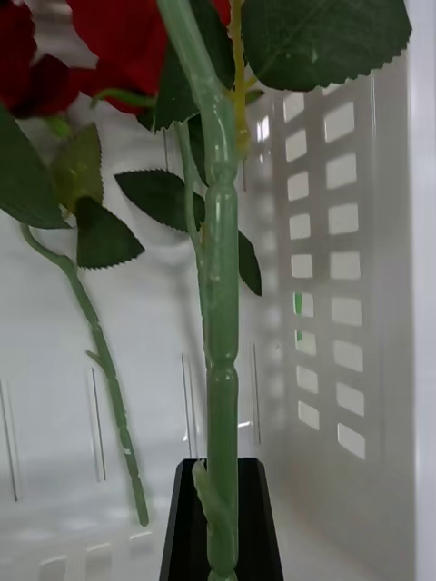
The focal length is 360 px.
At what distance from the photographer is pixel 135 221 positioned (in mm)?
217

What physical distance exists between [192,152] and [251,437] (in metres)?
0.197

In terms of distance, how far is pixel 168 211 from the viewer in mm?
219

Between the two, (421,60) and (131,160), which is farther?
(131,160)

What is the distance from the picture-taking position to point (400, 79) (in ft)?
0.503

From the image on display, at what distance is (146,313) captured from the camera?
223 mm

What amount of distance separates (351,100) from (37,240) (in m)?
0.183

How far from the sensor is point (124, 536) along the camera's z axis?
0.220 m

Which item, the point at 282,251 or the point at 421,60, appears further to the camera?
the point at 282,251

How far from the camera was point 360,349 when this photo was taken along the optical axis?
0.625 ft

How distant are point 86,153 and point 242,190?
99mm

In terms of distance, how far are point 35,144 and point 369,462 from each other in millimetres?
251

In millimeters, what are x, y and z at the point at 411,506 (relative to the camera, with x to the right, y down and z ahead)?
(95, 103, 169)

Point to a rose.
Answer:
(36, 73)

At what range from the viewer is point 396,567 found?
177 millimetres

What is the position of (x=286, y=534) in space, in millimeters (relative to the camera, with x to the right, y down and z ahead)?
(45, 151, 220)

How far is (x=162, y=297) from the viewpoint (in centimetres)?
22.5
